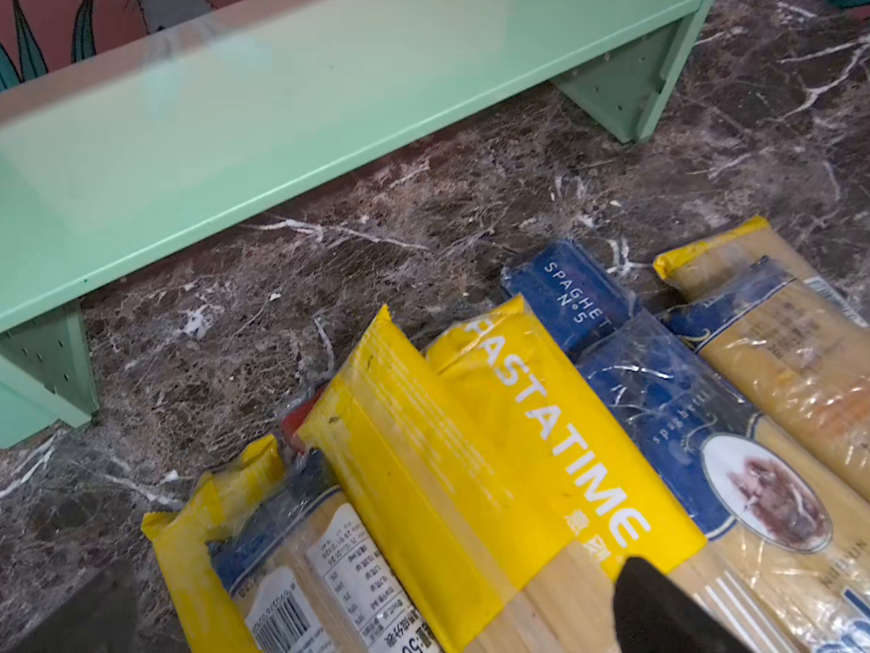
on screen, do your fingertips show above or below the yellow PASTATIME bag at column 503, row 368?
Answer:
The fingertips appear below the yellow PASTATIME bag at column 503, row 368 in the picture.
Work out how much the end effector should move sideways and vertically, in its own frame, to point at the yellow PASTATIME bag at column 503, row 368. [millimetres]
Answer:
The sideways and vertical offset from the gripper's axis to the yellow PASTATIME bag at column 503, row 368 is 74 mm right and 59 mm down.
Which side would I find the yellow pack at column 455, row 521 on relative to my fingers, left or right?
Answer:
Compared with the jaws, the yellow pack at column 455, row 521 is off to the right.
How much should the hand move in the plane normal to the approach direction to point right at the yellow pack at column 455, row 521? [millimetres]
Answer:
To line the gripper up with the yellow pack at column 455, row 521 in its own frame, it should move 40 mm right and 95 mm down.
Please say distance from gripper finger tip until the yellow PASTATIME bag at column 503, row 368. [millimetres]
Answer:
The separation between the fingertips and the yellow PASTATIME bag at column 503, row 368 measures 187 mm.
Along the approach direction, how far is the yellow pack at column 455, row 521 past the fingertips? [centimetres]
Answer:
Ignoring sideways offset, the yellow pack at column 455, row 521 is ahead of the fingertips along the approach axis by 9.7 cm.
